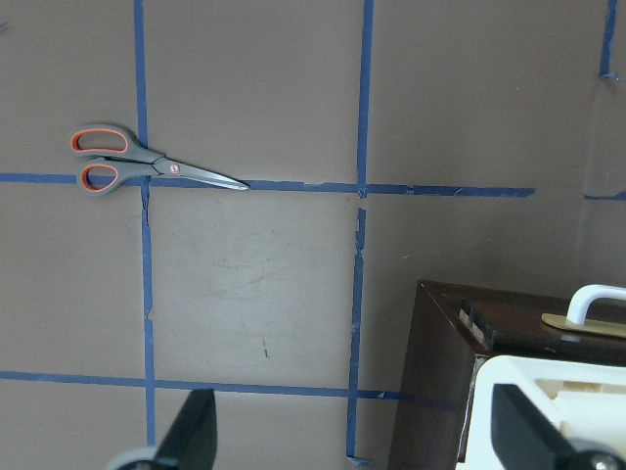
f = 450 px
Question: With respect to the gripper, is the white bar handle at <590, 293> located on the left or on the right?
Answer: Right.

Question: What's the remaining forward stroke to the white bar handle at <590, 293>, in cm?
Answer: 17.6 cm.

